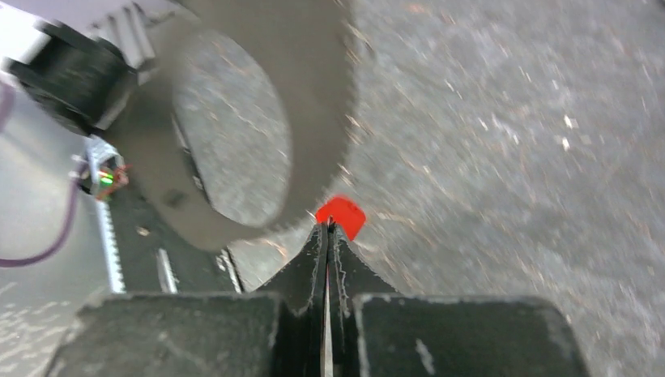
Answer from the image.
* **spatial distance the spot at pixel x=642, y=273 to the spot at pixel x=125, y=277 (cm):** 47
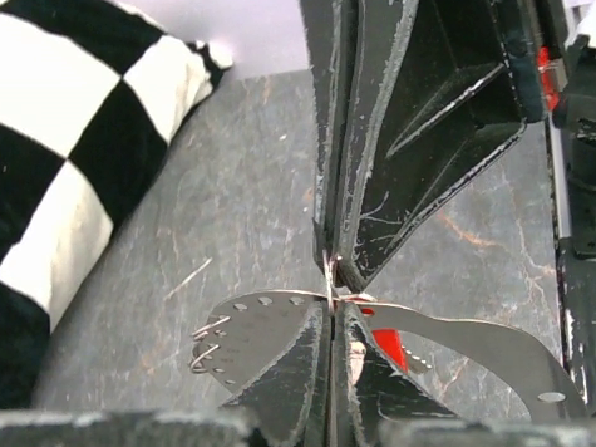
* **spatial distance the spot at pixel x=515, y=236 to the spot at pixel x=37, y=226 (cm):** 47
